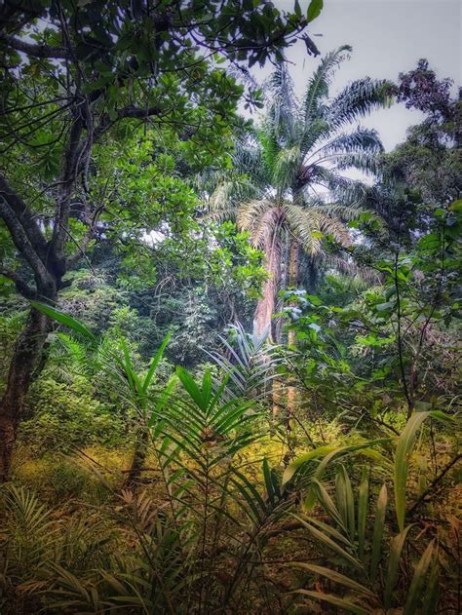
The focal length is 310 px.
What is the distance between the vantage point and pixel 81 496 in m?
2.43

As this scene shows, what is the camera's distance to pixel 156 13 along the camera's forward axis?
4.81ft

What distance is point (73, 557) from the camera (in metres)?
1.18

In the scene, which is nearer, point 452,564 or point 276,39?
point 452,564

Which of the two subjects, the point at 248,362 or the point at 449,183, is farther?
the point at 449,183

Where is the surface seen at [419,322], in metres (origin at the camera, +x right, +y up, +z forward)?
(1.25, -0.10, 2.08)

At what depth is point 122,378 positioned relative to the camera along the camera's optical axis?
1170 mm

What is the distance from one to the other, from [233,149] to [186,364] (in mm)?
9449

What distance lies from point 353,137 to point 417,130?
2413mm

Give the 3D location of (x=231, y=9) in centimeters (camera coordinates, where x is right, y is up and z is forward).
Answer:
(0, 122, 129)

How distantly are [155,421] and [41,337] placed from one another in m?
1.96

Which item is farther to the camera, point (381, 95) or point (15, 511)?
point (381, 95)

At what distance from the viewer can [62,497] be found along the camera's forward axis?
2.43 m

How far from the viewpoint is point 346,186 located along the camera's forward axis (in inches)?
432

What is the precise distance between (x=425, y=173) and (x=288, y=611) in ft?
30.7

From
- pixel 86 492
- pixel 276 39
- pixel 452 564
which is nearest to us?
pixel 452 564

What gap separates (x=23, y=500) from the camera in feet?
4.51

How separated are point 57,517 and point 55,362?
11.7 ft

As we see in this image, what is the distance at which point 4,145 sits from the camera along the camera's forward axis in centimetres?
266

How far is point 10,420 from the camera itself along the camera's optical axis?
2.51m

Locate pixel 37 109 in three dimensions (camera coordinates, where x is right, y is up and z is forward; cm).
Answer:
(-171, 175, 278)

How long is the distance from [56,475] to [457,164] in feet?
30.5

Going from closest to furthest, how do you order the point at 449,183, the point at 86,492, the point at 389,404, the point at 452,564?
the point at 452,564
the point at 389,404
the point at 86,492
the point at 449,183
